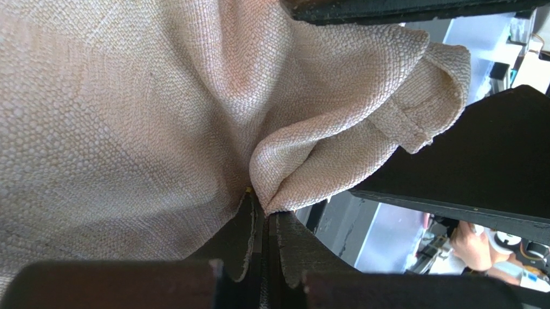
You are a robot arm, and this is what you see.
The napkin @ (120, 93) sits 9.3cm from the camera.
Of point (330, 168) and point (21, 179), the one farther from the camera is point (330, 168).
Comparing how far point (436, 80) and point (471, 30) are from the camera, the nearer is point (436, 80).
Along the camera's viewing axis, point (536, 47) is 75.0cm out.
